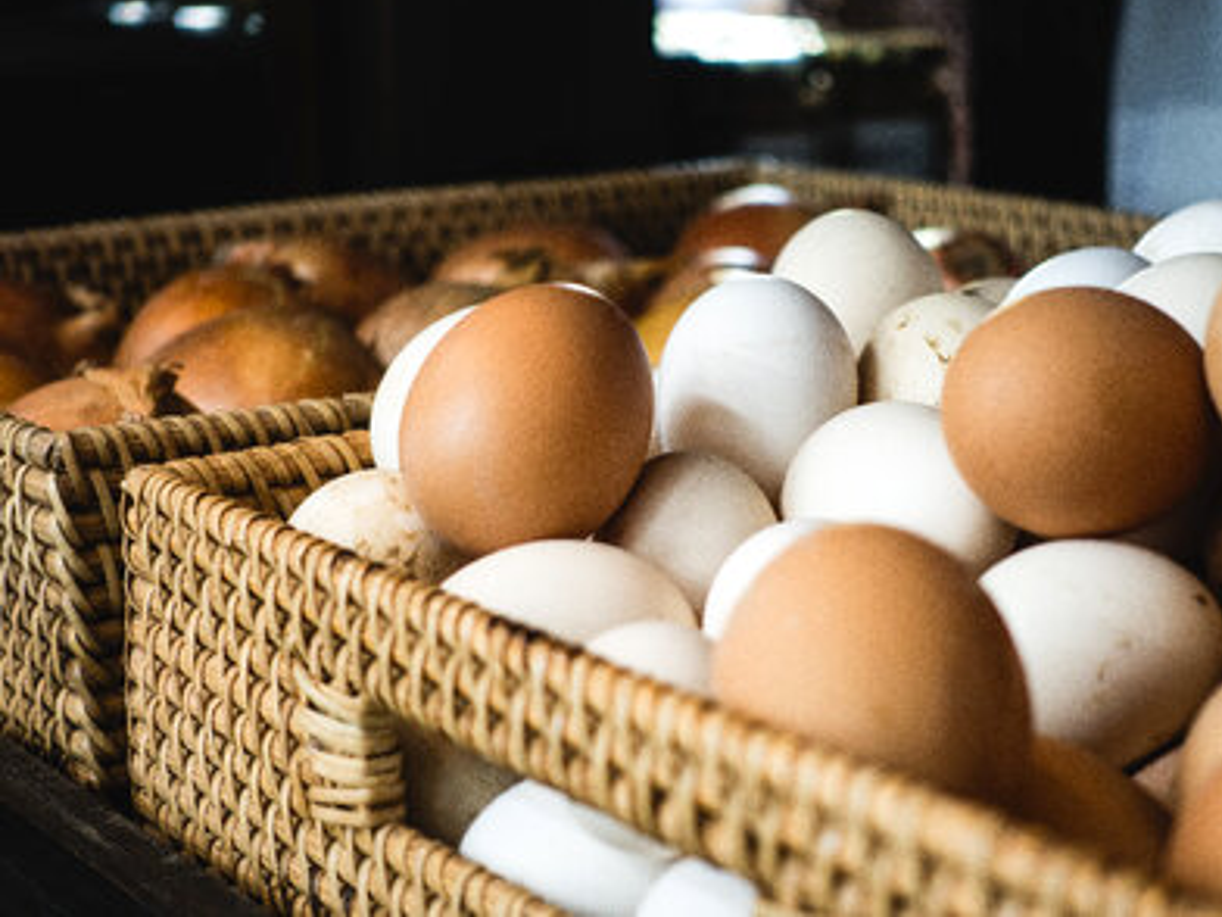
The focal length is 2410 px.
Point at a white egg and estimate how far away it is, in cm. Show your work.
Location: (572, 587)
Endpoints: (447, 578), (684, 597)
Size in the image = √((684 - 447)² + (597 - 578)²) = 238 px
True size ≈ 4.4 cm
Depth = focal length · true size / size in the image = 2410 · 4.4 / 238 = 44.6 cm
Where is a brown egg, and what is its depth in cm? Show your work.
Location: (880, 659)
Endpoints: (746, 591), (1030, 737)
Size in the image = √((1030 - 746)² + (737 - 591)²) = 319 px
True size ≈ 4.8 cm
Depth = focal length · true size / size in the image = 2410 · 4.8 / 319 = 36.3 cm
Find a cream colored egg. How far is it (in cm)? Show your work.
Location: (1111, 640)
Endpoints: (1014, 553), (1189, 715)
Size in the image = √((1189 - 1014)² + (715 - 553)²) = 238 px
True size ≈ 4.3 cm
Depth = focal length · true size / size in the image = 2410 · 4.3 / 238 = 43.5 cm
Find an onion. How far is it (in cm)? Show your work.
Location: (269, 357)
Endpoints: (157, 360), (372, 357)
Size in the image = √((372 - 157)² + (360 - 357)²) = 215 px
True size ≈ 5.4 cm
Depth = focal length · true size / size in the image = 2410 · 5.4 / 215 = 60.5 cm
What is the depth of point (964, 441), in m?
0.452
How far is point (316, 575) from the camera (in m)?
0.426
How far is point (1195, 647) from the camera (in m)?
0.435
